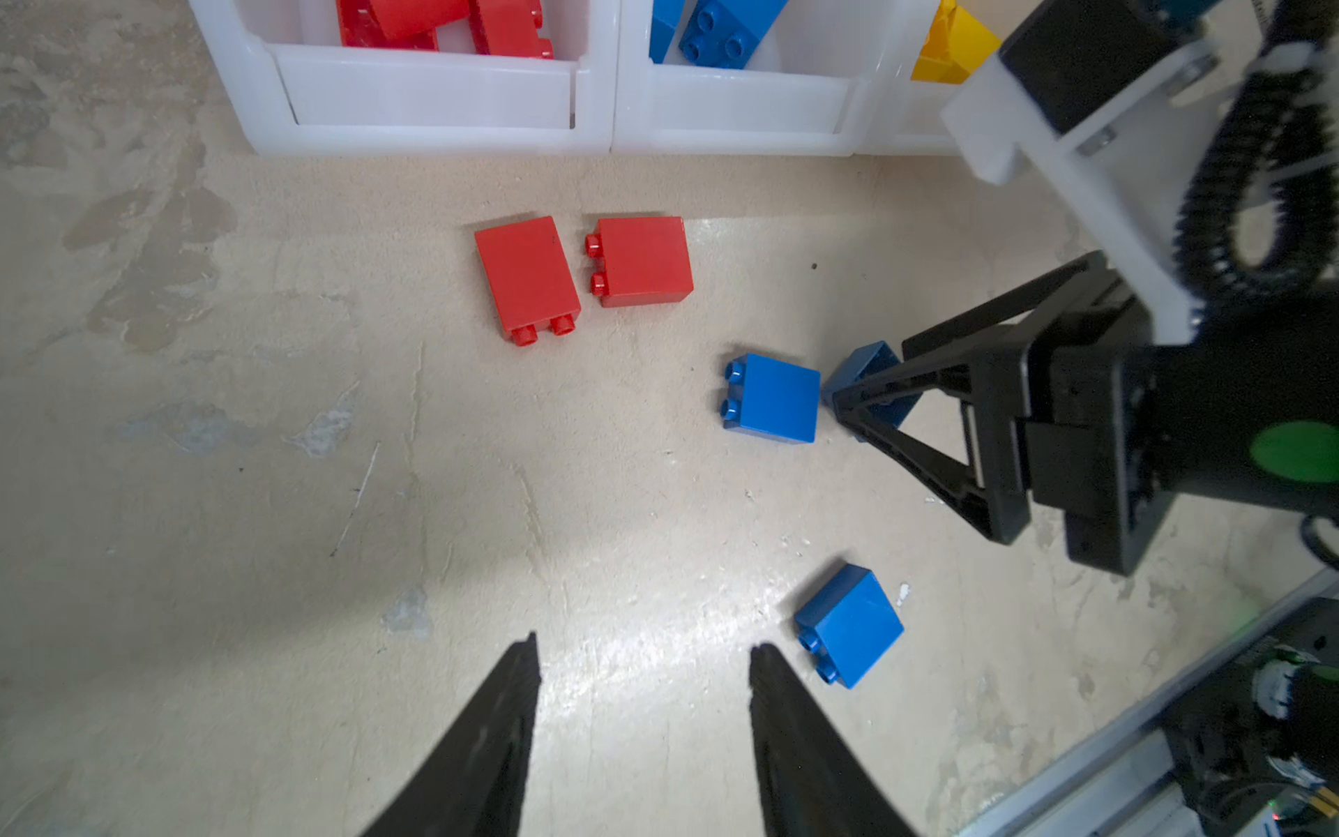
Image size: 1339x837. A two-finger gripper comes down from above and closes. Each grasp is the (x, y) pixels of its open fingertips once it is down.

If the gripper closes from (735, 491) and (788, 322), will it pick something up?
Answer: Yes

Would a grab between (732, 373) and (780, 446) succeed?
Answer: No

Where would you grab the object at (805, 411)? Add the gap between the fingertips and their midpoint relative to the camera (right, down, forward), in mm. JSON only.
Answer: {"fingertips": [[755, 463], [769, 343]], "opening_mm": 54, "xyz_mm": [54, -1, 221]}

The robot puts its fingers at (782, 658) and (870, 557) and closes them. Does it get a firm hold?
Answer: Yes

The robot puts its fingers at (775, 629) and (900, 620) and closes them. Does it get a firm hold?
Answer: Yes

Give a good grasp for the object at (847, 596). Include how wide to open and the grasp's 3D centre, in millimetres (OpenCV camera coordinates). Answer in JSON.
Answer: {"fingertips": [[777, 694], [902, 578]], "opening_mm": 84, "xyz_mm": [92, 99, 219]}

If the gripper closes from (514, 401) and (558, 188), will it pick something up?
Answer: No

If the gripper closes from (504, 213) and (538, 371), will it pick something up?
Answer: Yes

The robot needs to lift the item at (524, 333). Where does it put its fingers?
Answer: [[474, 303], [580, 273]]

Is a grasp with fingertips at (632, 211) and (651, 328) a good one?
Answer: Yes

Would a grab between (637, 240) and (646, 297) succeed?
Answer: No

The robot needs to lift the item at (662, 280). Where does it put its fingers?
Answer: [[629, 213], [645, 325]]

